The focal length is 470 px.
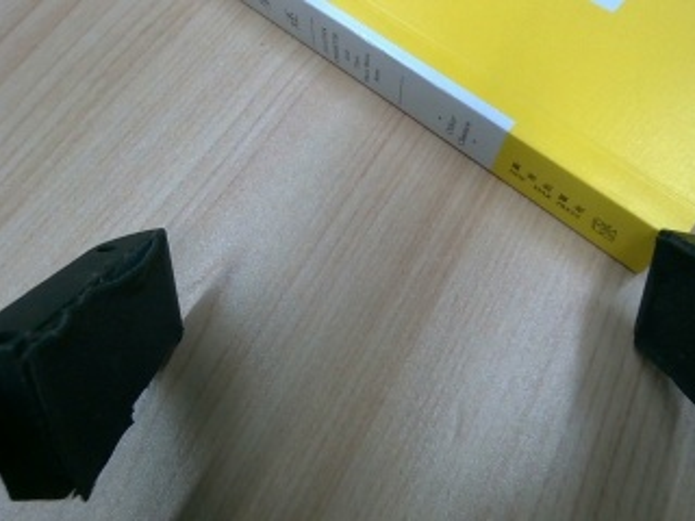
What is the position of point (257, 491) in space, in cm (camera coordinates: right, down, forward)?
(-1.6, 4.2, 8.6)

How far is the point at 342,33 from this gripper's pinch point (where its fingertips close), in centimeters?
5.0

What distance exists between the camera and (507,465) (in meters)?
0.085

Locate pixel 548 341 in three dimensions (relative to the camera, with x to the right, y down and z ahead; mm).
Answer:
(41, 17, 93)

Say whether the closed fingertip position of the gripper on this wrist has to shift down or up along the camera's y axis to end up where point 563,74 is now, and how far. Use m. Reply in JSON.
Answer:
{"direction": "up", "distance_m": 0.035}

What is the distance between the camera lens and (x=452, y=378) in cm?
9.1

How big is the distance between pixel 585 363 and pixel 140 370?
81 millimetres

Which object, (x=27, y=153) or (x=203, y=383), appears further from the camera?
(x=27, y=153)

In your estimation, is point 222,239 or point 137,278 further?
point 222,239

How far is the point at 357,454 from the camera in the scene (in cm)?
8.7

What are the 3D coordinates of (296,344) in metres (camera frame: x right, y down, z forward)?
(-0.010, 0.017, 0.096)

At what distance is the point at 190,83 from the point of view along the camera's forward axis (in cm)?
12.3

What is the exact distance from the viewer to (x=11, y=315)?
59mm

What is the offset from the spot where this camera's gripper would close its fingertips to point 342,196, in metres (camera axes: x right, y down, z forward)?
(-0.012, -0.010, 0.001)

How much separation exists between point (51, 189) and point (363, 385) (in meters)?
0.084

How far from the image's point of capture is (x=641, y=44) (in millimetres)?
97

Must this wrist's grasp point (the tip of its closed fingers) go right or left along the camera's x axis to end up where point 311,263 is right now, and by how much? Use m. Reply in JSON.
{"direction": "left", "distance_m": 0.018}

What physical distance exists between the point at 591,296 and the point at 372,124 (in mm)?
64

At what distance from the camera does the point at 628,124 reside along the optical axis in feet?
0.304

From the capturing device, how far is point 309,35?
0.398 feet

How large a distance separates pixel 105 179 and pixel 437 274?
79 millimetres

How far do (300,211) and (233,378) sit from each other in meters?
0.039

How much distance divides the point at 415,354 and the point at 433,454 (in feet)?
0.062

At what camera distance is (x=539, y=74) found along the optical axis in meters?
0.098

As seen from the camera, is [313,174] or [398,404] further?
[313,174]
